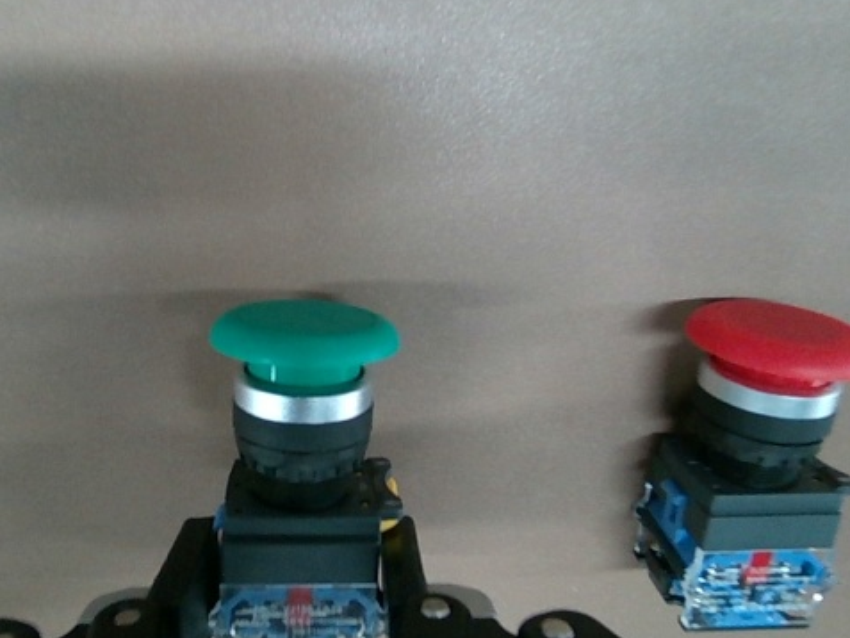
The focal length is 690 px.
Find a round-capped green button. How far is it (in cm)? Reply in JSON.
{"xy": [293, 343], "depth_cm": 13.2}
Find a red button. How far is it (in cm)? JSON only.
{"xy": [776, 348], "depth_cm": 14.5}
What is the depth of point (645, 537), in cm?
18.0
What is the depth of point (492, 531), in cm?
18.4
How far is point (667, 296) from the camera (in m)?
0.167
